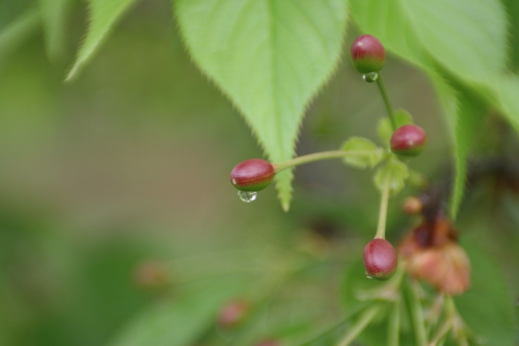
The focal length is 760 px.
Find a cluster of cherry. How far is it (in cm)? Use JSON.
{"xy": [398, 145], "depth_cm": 16.6}
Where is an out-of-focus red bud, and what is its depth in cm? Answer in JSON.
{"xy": [437, 257], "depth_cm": 20.3}
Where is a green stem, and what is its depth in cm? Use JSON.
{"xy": [319, 157], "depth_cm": 17.2}
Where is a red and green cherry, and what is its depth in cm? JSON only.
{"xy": [368, 56], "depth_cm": 15.9}
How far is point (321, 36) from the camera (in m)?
0.175
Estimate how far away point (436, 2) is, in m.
0.191
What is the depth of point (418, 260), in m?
0.203
